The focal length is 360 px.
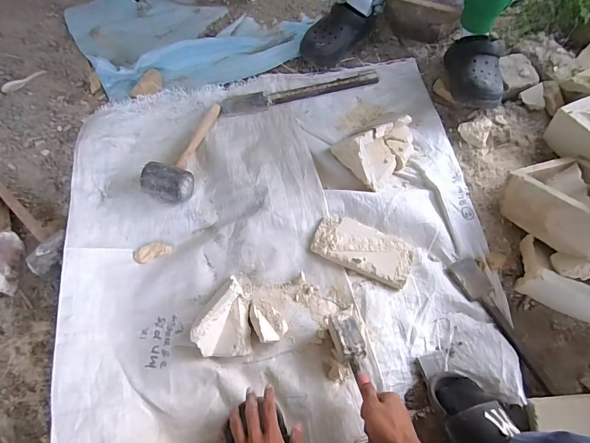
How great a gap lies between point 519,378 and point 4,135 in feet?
3.98

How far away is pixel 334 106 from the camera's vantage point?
0.93 meters

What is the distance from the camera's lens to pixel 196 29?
1.04 metres

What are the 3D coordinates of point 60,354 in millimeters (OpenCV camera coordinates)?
(-391, 221, 600)

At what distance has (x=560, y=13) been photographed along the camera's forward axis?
3.379ft

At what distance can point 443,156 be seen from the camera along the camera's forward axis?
83.7cm

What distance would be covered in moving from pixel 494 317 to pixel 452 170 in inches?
13.01

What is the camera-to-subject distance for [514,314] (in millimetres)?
697

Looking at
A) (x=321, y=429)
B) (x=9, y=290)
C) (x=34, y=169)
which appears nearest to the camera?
(x=321, y=429)

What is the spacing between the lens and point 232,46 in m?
0.99

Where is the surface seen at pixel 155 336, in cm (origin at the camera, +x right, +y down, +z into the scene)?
(-25.5, 21.1, 66.2)

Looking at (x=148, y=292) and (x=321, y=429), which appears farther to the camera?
(x=148, y=292)

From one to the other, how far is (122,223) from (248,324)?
1.137ft

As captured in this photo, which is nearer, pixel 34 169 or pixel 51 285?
pixel 51 285

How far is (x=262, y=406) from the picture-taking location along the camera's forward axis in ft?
1.80

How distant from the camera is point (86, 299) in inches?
26.02

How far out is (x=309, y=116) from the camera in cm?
90.4

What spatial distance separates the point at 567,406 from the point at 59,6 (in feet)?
5.27

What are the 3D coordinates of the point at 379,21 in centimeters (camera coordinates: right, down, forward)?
(25.0, -58.8, 105.8)

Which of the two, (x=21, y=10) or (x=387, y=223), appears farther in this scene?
(x=21, y=10)

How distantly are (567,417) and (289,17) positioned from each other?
1.13 meters

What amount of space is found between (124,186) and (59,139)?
240mm

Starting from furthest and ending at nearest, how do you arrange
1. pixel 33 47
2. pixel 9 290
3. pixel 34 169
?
pixel 33 47, pixel 34 169, pixel 9 290
